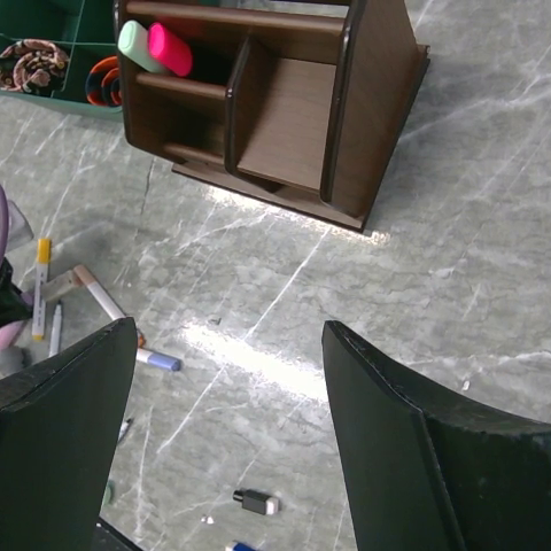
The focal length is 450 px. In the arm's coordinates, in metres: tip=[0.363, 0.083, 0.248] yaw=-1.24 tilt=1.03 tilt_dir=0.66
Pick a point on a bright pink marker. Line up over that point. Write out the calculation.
Bright pink marker: pixel (169, 51)
Spot straight below the gripper: (384, 315)
Offset right in the picture ≈ -0.119 m
Offset up in the picture ≈ 0.189 m
Picture right, in the arm's axes = (cos(yaw), sin(yaw)) = (cos(-1.24), sin(-1.24)) = (0.325, -0.946)
Picture up, in the arm's axes = (-sin(yaw), cos(yaw)) = (0.946, 0.325)
Move = offset right · picture right + offset up · picture up = -0.119 · (0.325, -0.946) + 0.189 · (0.946, 0.325) = (0.140, 0.174) m
Goal = tip + move = (0.363, 0.083) + (0.140, 0.174) = (0.503, 0.257) m
Length of the move = √(0.140² + 0.174²) = 0.223 m
Lined up before the move (within 0.02 m)? 0.223 ≥ 0.02, so no
